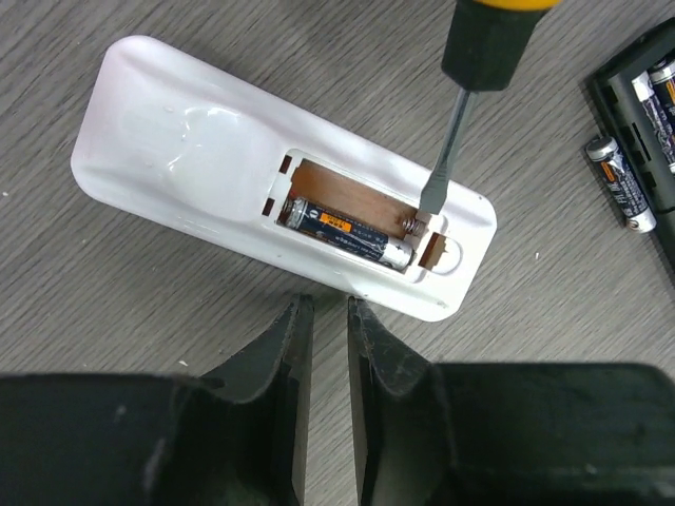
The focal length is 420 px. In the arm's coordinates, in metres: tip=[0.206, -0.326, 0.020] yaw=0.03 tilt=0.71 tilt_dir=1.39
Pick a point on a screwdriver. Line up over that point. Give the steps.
Screwdriver: at (490, 31)
Going straight down, the gripper lands at: (326, 301)
Gap right in the image ≈ 0.009 m
Gap up in the image ≈ 0.066 m
Image right, in the arm's axes = (cos(yaw), sin(yaw)) = (cos(0.03), sin(0.03)) = (1.000, 0.030)
Image up, in the arm's axes = (-sin(yaw), cos(yaw)) = (-0.030, 1.000)
Move = gap right * image right + gap up * image up = 0.009 * (1.000, 0.030) + 0.066 * (-0.030, 1.000) = (0.007, 0.066) m
New position = tip + move = (0.206, -0.326) + (0.007, 0.066) = (0.213, -0.260) m
Length of the move = sqrt(0.007^2 + 0.066^2) = 0.066 m
Lined up to begin with (within 0.02 m)? 0.066 >= 0.02, so no
